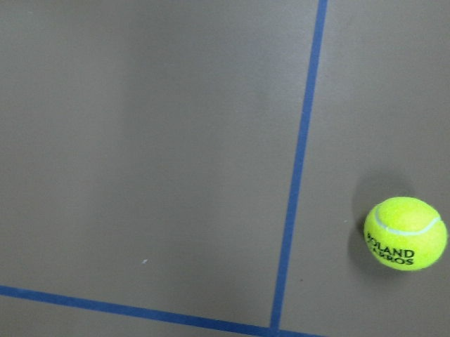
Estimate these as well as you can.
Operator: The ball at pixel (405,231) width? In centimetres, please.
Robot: About 6.9 cm.
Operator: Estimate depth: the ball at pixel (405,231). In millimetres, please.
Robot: 300 mm or so.
